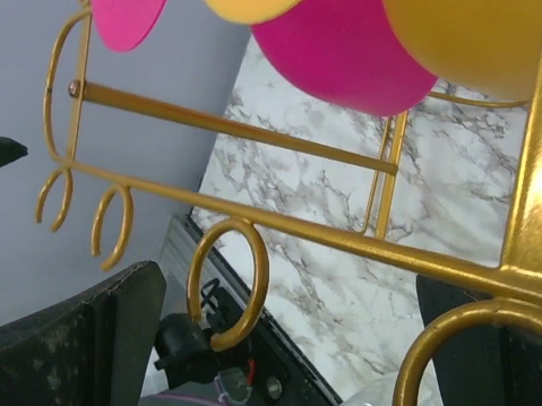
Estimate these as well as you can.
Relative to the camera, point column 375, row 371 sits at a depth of 19 inches.
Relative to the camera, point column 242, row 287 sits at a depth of 27 inches.
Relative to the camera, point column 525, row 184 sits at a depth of 3 inches.
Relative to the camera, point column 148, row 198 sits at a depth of 32 inches.
